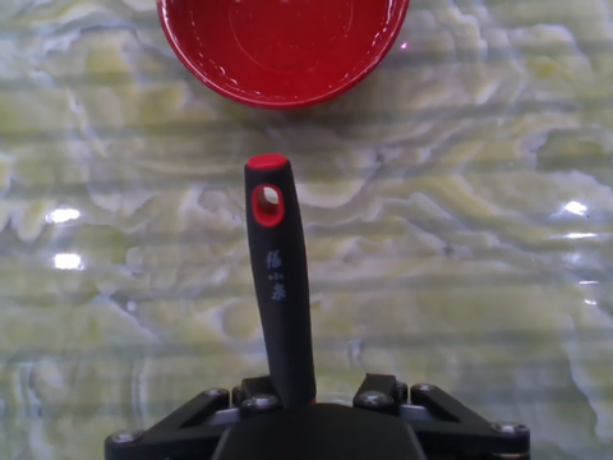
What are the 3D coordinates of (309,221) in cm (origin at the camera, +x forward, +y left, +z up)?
(41.3, -0.2, 0.6)

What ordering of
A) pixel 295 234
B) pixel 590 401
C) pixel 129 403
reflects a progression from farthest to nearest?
pixel 129 403 → pixel 590 401 → pixel 295 234

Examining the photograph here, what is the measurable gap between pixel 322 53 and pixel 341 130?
56 millimetres

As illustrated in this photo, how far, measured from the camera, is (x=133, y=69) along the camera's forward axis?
1.411 ft

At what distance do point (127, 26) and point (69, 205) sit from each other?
138 mm

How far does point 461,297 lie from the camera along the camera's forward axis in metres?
0.40

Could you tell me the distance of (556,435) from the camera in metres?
0.39

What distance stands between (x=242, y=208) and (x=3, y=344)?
0.20 m

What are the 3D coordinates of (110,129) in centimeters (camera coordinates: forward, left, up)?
(43.0, 14.3, 7.4)

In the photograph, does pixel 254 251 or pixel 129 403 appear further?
pixel 129 403

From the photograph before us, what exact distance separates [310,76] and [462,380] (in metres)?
0.24

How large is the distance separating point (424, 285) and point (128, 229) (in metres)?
0.22

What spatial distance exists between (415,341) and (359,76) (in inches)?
7.29

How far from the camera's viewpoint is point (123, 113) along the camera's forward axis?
430mm

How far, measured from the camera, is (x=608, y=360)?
0.39 m

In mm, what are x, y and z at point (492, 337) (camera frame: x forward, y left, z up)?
(398, -129, -75)

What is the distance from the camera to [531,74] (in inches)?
15.82

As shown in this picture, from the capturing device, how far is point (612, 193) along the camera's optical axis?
39.3 centimetres

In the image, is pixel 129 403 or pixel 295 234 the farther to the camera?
pixel 129 403

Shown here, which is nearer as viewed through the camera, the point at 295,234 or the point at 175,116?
the point at 295,234

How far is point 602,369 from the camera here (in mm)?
389

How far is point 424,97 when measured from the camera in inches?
16.09

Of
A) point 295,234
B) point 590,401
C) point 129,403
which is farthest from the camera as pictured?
point 129,403
